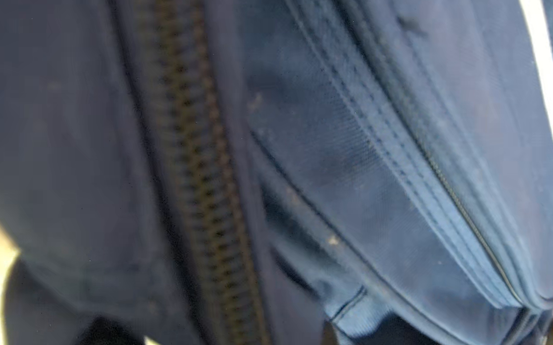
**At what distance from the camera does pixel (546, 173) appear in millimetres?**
115

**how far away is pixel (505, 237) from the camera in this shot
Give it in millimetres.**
103

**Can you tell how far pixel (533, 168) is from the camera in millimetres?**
107

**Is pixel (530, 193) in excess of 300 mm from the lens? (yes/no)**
No

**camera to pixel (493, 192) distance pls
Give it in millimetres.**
91

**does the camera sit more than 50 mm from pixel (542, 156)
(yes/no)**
Yes

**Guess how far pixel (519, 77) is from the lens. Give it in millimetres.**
90

